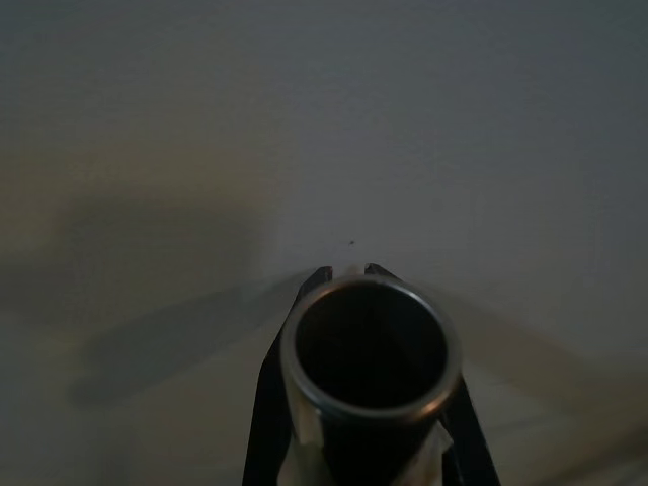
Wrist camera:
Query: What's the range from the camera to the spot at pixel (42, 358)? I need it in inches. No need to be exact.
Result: Roughly 5 inches.
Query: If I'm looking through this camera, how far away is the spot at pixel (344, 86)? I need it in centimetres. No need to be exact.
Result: Looks like 9 centimetres.
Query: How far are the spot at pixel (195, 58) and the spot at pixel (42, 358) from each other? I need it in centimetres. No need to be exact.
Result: That's roughly 10 centimetres.
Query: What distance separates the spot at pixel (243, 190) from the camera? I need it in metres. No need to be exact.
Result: The depth is 0.10 metres.
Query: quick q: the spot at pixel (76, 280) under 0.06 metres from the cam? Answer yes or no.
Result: no
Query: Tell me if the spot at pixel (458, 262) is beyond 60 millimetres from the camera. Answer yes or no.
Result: yes
